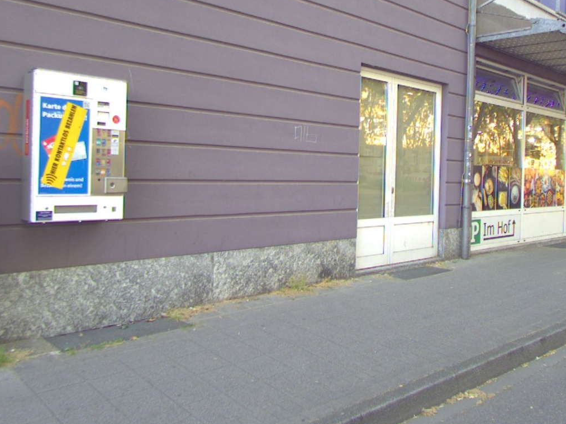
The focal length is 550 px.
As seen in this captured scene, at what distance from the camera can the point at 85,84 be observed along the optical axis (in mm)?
3996

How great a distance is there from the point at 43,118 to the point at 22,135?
310mm

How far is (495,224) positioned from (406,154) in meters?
2.60

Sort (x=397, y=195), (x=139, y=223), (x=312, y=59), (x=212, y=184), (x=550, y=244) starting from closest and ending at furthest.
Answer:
(x=139, y=223)
(x=212, y=184)
(x=312, y=59)
(x=397, y=195)
(x=550, y=244)

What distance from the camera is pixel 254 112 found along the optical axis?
5424 millimetres

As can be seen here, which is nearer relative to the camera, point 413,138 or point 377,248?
point 377,248

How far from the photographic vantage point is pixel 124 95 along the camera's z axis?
4.19 m

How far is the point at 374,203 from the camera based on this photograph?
7.02 m

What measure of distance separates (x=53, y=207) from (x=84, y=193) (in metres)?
0.23

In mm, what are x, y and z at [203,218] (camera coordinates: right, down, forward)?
(-725, 50, 5081)

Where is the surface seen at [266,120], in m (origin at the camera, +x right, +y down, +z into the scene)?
(-0.17, -0.89, 5.51)

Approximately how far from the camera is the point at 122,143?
4134mm

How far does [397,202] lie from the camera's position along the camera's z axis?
289 inches

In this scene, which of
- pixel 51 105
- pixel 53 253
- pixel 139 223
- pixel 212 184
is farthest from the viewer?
pixel 212 184

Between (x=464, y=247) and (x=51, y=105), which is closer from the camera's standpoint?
(x=51, y=105)

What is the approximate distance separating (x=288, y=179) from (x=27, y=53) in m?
2.75

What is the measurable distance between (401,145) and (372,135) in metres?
0.63

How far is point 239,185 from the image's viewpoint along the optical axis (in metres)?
5.34

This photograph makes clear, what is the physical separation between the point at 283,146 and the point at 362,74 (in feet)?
5.34

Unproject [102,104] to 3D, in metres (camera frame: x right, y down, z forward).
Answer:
(-1.33, -0.77, 4.09)

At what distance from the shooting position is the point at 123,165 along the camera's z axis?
450 cm

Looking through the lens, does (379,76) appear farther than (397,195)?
No

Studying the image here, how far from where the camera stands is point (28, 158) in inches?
156
